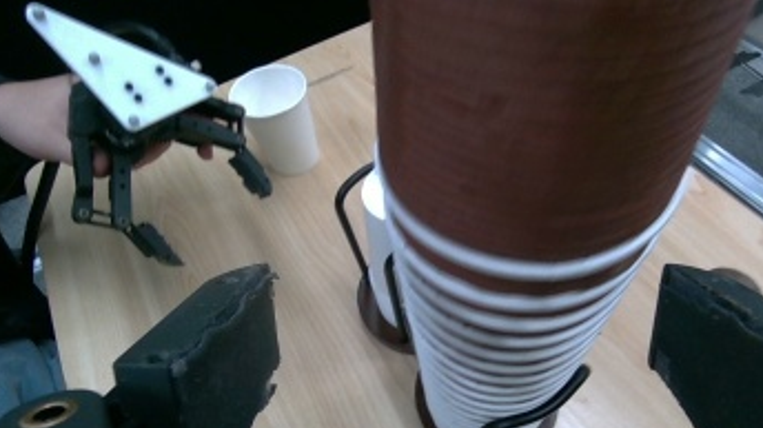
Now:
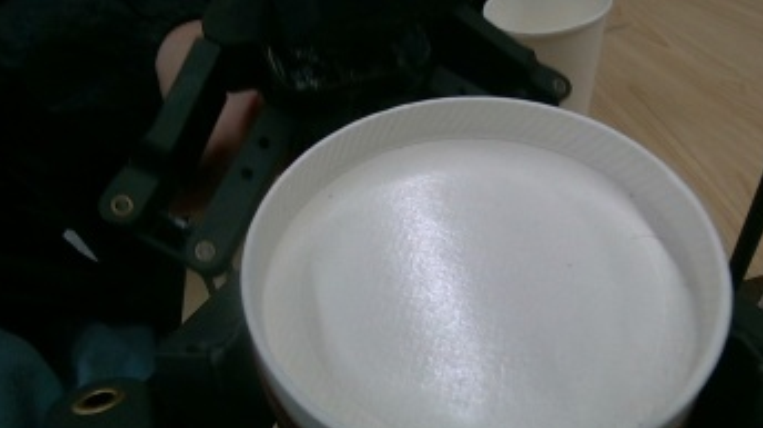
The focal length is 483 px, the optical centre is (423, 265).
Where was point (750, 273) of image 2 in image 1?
hidden
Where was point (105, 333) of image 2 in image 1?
out of view
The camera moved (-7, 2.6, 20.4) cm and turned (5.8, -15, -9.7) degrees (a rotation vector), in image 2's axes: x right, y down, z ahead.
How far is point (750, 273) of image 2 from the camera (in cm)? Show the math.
Same point in image 1: hidden, so can't triangulate
Depth: about 24.2 cm
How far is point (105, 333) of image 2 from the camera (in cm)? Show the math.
Same point in image 1: out of view, so can't triangulate
Depth: about 28.8 cm
